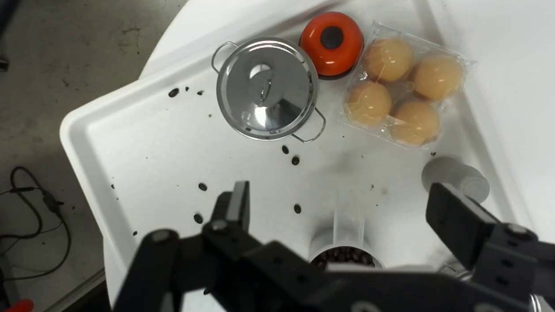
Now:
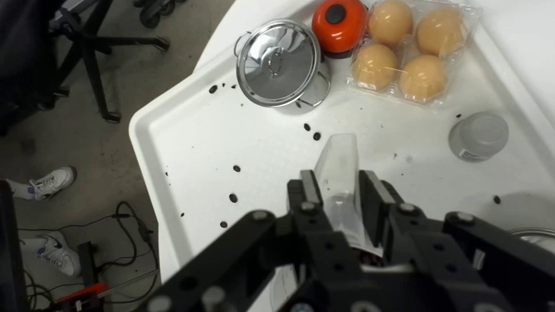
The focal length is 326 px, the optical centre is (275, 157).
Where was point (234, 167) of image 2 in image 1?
[199, 185]
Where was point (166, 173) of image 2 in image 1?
[112, 186]
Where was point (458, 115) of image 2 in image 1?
[433, 153]
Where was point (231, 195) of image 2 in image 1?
[196, 216]
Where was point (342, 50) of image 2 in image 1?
[332, 74]
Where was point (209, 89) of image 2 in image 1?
[168, 92]
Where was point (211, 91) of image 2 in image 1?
[170, 95]
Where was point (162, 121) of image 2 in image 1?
[104, 125]
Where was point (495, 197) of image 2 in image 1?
hidden
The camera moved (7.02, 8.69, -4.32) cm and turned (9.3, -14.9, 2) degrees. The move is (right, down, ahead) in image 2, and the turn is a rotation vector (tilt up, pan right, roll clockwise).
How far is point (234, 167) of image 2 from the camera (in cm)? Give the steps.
In image 1: (199, 185)
Lens distortion: small
Without the rotation = (199, 185) rotated by (-9.3, 14.9, -2) degrees = (286, 240)
Parallax in y = 240 − 167 = 73 px
Pixels from centre = 240 − 157 = 83 px
Depth = (focal length × move down − pixels from centre × move ahead) ÷ parallax = (326 × 8.69 − 83 × (-4.32)) ÷ 73 = (2832.94 − (-358.56)) ÷ 73 = 3191.5 ÷ 73 = 43.7 cm
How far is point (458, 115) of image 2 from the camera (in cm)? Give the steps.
In image 1: (433, 153)
Lens distortion: small
Without the rotation = (433, 153) rotated by (-9.3, 14.9, -2) degrees = (559, 203)
Parallax in x = 559 − 458 = 101 px
Pixels from centre = 559 − 275 = 284 px
Depth = (focal length × move right − pixels from centre × move ahead) ÷ parallax = (326 × 7.02 − 284 × (-4.32)) ÷ 101 = (2288.52 − (-1226.88)) ÷ 101 = 3515.4 ÷ 101 = 34.8 cm
